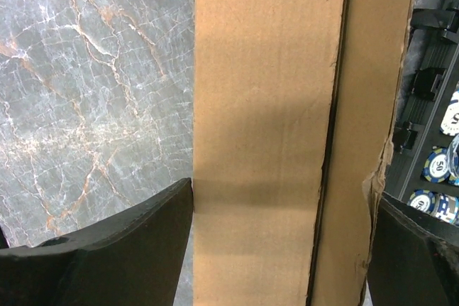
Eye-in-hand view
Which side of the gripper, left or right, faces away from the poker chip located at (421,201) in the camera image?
Left
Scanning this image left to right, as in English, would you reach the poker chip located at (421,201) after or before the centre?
After
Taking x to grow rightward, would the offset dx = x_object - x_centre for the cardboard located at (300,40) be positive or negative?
Positive
